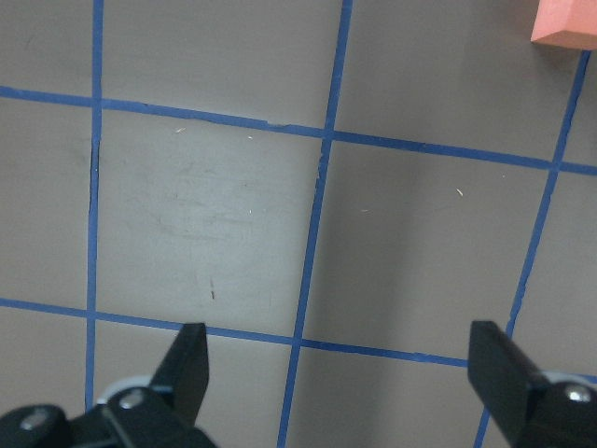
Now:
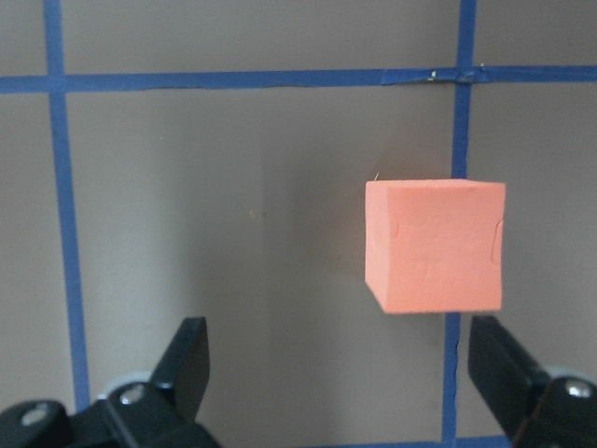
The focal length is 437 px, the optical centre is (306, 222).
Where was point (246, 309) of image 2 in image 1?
[451, 49]
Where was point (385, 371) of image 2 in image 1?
[528, 109]
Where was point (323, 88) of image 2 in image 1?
out of view
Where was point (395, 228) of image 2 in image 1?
out of view
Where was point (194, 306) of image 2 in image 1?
[419, 41]
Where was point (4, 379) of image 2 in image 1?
[288, 69]
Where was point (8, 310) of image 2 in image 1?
[302, 22]
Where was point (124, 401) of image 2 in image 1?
on the gripper
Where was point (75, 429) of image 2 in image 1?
on the gripper
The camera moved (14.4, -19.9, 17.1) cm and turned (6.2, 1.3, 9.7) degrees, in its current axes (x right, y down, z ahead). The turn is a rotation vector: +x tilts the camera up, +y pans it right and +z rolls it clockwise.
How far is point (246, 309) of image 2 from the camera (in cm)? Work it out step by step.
Match in image 1: (451, 49)
Lens distortion: small
With the camera's turn undone = (451, 49) rotated by (-6.2, -1.3, -9.7) degrees = (409, 83)
Parallax in y = 83 - 309 = -226 px
Pixels from centre = 83 - 222 = -139 px
Depth = (focal length · move down - pixels from centre · move ahead) / parallax = (437 · (-19.9) - (-139) · 17.1) / (-226) = (-8696.3 - (-2376.9)) / (-226) = -6319.4 / (-226) = 28.0 cm
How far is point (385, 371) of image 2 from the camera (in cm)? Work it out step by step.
Match in image 1: (528, 109)
Lens distortion: small
With the camera's turn undone = (528, 109) rotated by (-6.2, -1.3, -9.7) degrees = (493, 126)
Parallax in y = 126 - 371 = -245 px
Pixels from centre = 126 - 222 = -96 px
Depth = (focal length · move down - pixels from centre · move ahead) / parallax = (437 · (-19.9) - (-96) · 17.1) / (-245) = (-8696.3 - (-1641.6)) / (-245) = -7054.7 / (-245) = 28.8 cm
